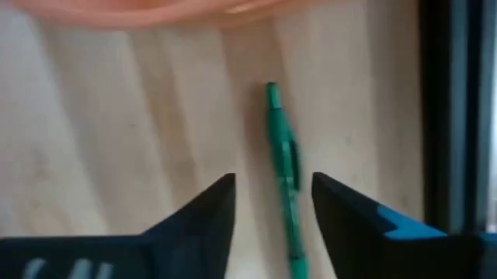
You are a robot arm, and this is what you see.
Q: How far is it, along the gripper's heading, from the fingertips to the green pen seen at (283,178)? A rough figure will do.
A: 3 cm
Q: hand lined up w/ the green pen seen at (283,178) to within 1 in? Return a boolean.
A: True
